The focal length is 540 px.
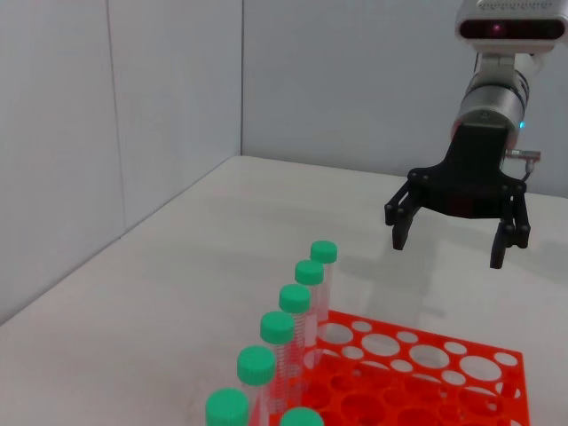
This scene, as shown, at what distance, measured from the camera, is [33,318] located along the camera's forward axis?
0.512 meters

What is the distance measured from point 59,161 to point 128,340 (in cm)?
18.6

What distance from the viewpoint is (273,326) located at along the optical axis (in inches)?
12.89

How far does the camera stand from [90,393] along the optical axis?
1.401 ft

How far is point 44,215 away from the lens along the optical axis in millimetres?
526

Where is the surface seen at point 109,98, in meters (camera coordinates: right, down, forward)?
(-0.182, -0.126, 0.587)

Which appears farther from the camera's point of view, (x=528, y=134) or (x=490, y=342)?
(x=528, y=134)

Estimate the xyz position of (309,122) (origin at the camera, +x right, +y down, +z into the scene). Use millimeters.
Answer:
(55, -164, 948)

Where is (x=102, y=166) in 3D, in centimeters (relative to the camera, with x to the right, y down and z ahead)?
(-19.4, -5.4, 60.1)

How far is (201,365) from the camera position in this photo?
0.463 meters

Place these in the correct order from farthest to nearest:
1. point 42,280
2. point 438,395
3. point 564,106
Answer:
point 564,106 → point 42,280 → point 438,395

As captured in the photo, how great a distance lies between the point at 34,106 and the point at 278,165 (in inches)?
20.44

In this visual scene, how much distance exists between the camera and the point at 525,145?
863mm

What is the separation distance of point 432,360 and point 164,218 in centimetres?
41.3

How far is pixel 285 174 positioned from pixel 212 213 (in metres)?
0.207

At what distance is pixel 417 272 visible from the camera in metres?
0.631

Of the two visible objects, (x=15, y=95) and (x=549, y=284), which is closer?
(x=15, y=95)

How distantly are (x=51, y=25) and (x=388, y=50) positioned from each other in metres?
0.542

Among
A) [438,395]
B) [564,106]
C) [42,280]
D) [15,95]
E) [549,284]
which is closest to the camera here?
[438,395]

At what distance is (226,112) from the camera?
90.9cm

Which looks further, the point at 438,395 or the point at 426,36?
the point at 426,36

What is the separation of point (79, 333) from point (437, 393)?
1.027 ft

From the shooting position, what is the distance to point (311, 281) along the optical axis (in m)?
0.388
